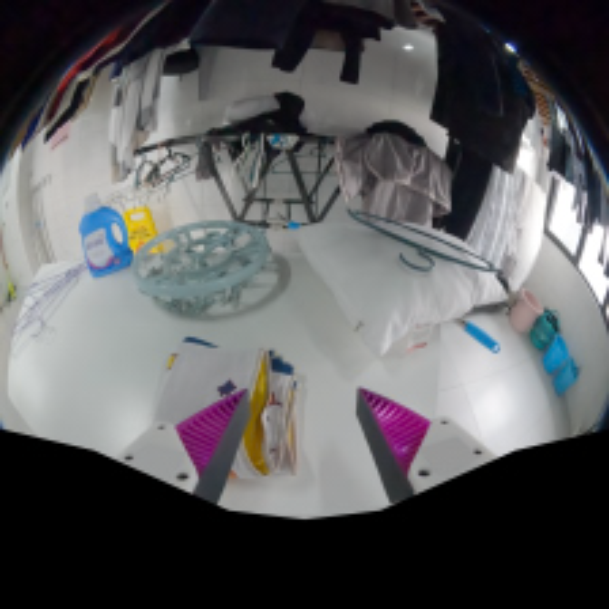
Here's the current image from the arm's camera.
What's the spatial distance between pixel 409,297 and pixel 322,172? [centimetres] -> That's roughly 117 centimetres.
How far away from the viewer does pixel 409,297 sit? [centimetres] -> Depth: 34 centimetres.
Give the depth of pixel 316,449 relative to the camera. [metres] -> The camera is 0.26 metres from pixel 316,449.
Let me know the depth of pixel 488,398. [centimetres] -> About 33 centimetres from the camera.
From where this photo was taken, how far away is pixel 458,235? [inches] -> It's about 43 inches away.
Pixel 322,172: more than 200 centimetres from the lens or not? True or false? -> false
